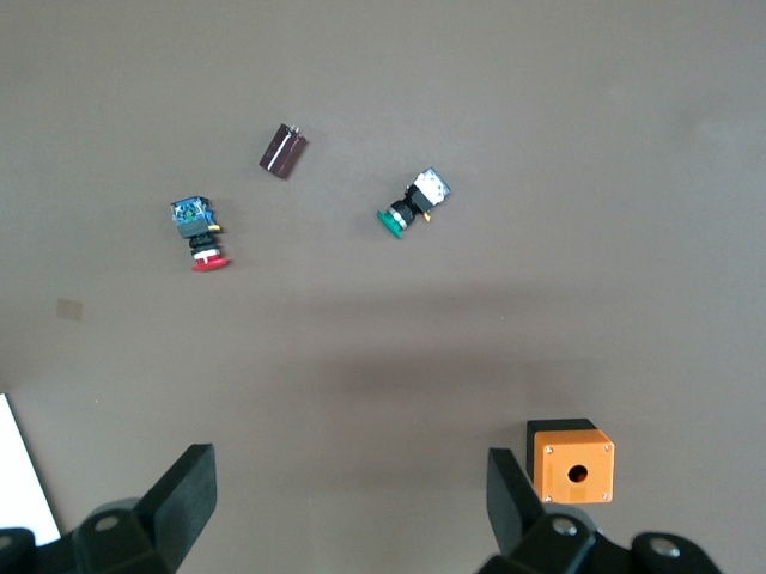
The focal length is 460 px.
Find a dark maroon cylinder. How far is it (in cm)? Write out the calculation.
Pixel: (285, 148)
Edges: (272, 172), (296, 128)
Apparent size = sqrt((296 - 272)^2 + (172 - 128)^2) = 50 px
True size ≈ 5.3 cm
Depth = focal length * true size / apparent size = 460 * 5.3 / 50 = 48.8 cm
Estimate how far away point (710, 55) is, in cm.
49.3
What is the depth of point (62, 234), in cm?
53.1
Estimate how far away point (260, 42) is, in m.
0.497
